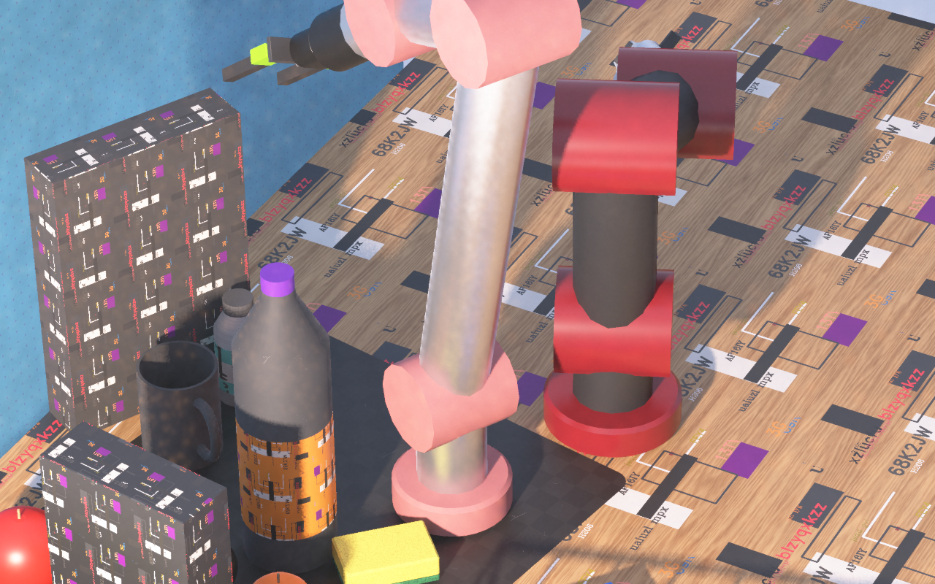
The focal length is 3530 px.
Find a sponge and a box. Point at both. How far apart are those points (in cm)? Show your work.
Sponge: at (387, 555), depth ≈ 321.9 cm
Box: at (134, 247), depth ≈ 332.2 cm
Offset in the image plane ≈ 37.1 cm
Depth offset = 332.2 − 321.9 = 10.3 cm
Straight-line distance = √(offset in the image plane² + depth offset²) = √(37.1² + 10.3²) = 38.5 cm
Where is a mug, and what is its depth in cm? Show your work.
Location: (180, 404)
Edge pixels: (140, 408), (220, 403)
Span in pixels = √((220 − 140)² + (408 − 403)²) = 80 px
Physical span ≈ 7.6 cm
Depth = focal length × physical span / span in pixels = 3530 × 7.6 / 80 = 335.4 cm
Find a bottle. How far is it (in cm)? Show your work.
Location: (284, 429)
Edge pixels: (236, 420), (333, 416)
Span in pixels = √((333 − 236)² + (420 − 416)²) = 97 px
Physical span ≈ 8.7 cm
Depth = focal length × physical span / span in pixels = 3530 × 8.7 / 97 = 316.6 cm
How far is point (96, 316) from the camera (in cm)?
333.6
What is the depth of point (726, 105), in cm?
324.6
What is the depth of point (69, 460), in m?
3.010
